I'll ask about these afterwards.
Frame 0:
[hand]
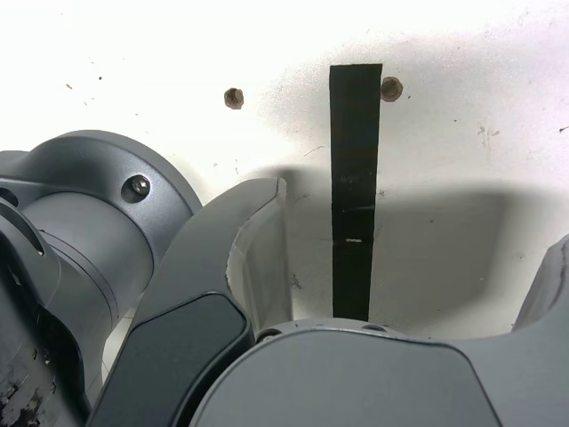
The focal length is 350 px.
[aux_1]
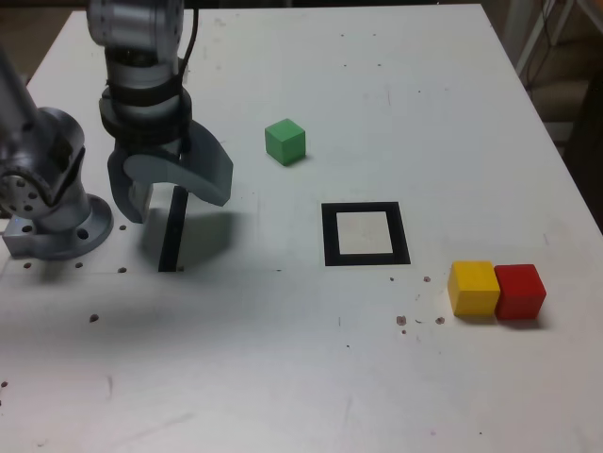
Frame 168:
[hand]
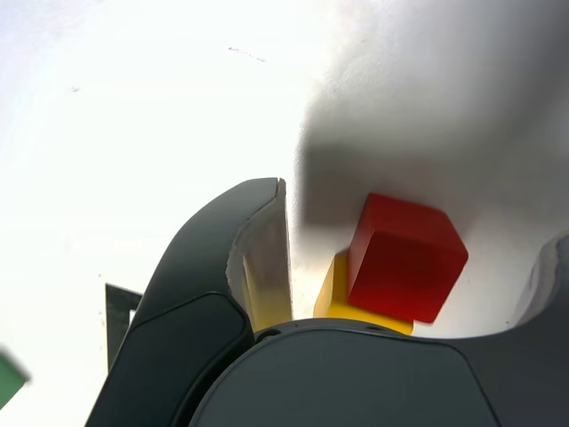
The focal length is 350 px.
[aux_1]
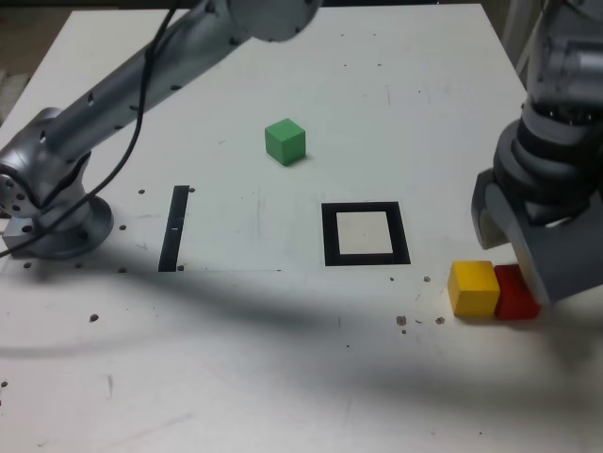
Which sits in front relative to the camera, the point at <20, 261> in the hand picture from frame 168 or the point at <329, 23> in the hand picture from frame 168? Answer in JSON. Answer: {"result": "point at <329, 23> in the hand picture from frame 168"}
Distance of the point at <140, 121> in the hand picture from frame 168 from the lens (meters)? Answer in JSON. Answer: {"result_m": 0.180}
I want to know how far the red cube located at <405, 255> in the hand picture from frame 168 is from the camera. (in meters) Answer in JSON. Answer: {"result_m": 0.143}
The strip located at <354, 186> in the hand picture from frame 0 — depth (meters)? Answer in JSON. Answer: {"result_m": 0.159}
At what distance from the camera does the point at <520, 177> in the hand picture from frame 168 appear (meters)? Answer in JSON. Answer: {"result_m": 0.160}
